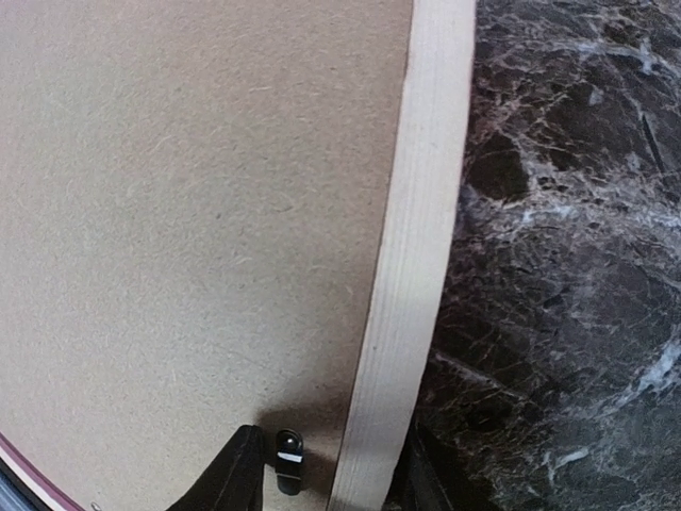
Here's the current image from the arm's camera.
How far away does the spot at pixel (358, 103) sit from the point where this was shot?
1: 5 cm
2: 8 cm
2
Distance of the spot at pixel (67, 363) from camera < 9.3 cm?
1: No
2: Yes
1
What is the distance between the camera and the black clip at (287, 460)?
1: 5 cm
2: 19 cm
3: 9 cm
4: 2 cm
3
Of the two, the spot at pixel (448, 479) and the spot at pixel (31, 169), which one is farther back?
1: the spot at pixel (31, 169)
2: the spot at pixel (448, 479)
1
